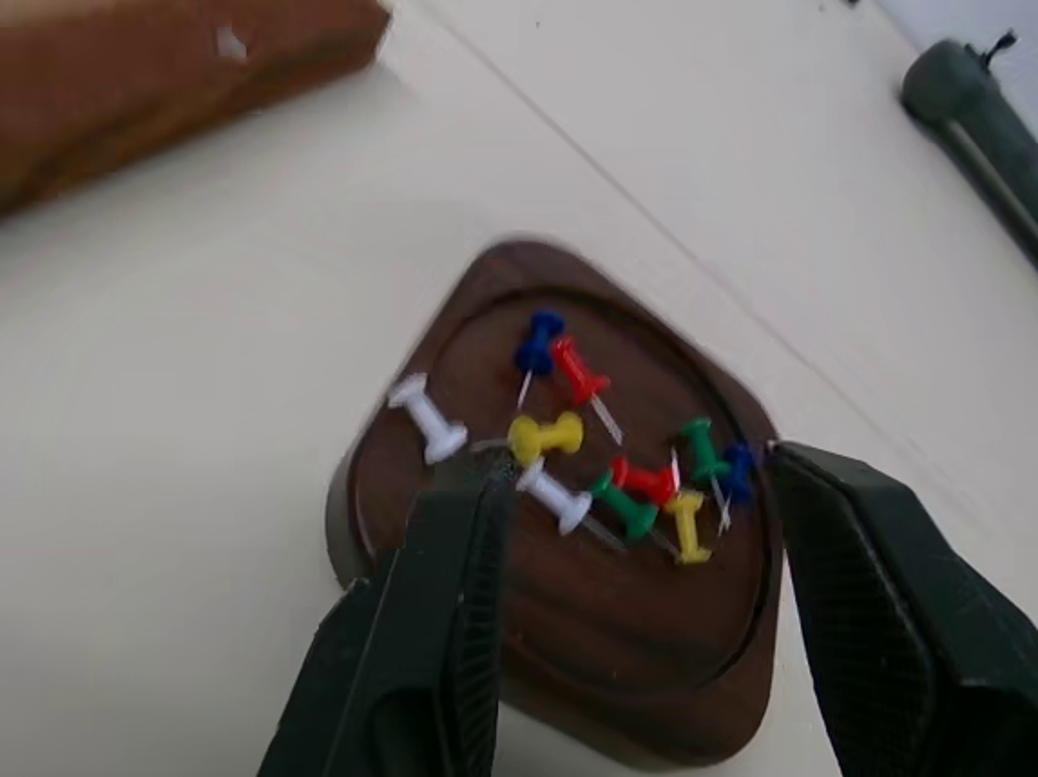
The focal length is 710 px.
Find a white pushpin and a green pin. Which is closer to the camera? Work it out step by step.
White pushpin: at (444, 435), depth ≈ 13.6 cm
Green pin: at (638, 517), depth ≈ 15.7 cm
Comparison: 13.6 < 15.7
Answer: white pushpin
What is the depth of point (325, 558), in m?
0.120
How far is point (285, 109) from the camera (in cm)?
16.0
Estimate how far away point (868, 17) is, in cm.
54.4
